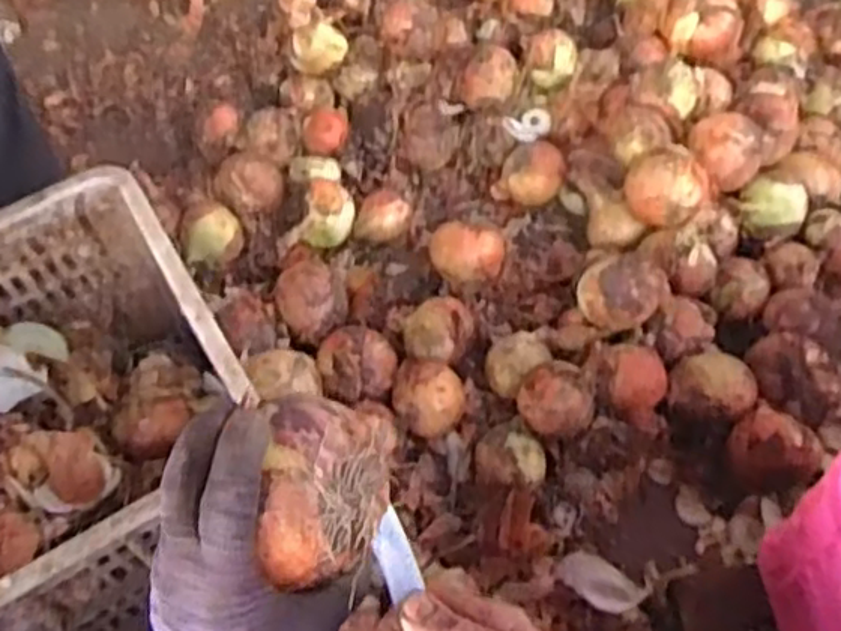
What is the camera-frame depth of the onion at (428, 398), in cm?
94.7
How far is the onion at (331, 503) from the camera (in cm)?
41.8
